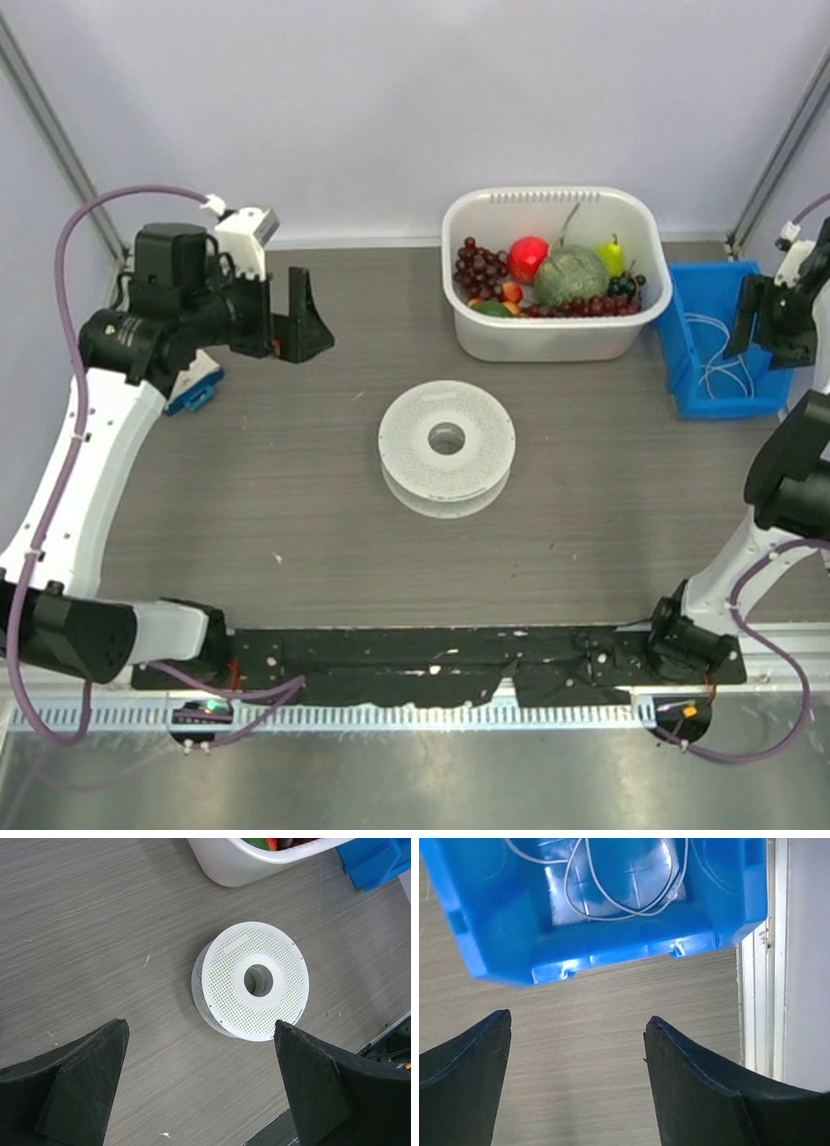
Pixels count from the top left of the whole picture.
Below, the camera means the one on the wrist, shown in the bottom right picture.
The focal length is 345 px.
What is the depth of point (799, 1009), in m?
0.280
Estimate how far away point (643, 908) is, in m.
0.267
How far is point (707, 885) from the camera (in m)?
0.224
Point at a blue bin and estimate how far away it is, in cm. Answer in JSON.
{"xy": [502, 901], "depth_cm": 21.9}
